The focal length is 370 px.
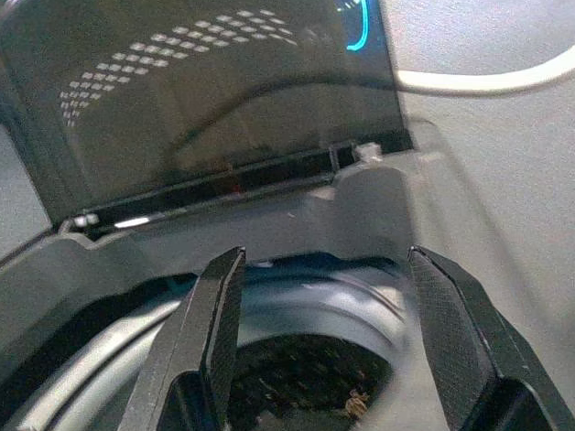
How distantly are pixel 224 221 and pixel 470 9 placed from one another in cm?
39.0

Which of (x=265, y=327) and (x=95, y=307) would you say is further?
(x=265, y=327)

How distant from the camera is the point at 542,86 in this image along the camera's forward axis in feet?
1.01

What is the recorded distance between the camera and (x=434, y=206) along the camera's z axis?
8.62 inches

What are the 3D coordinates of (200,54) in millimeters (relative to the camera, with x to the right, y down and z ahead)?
(-83, -155, 353)

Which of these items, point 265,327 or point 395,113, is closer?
point 395,113

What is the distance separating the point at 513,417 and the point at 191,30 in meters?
0.37

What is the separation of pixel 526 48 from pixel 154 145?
0.46 m

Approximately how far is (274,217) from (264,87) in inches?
4.99

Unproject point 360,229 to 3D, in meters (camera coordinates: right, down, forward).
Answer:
(0.066, 0.012, 0.336)

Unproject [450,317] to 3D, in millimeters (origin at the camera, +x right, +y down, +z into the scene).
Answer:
(37, 23, 84)

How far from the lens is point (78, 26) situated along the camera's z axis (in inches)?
14.10

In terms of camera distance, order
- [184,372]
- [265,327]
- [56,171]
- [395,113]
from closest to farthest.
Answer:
[184,372], [395,113], [56,171], [265,327]

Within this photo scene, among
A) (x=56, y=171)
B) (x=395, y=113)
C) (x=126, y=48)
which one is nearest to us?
(x=395, y=113)

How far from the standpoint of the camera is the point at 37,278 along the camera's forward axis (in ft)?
1.32

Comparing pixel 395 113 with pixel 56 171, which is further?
pixel 56 171

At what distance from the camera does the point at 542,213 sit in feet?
1.69

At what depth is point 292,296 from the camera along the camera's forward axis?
468 mm

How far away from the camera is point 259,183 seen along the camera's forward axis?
1.217ft

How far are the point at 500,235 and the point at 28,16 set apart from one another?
2.096 ft

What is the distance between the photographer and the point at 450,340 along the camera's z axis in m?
0.08

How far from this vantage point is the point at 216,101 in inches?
14.61
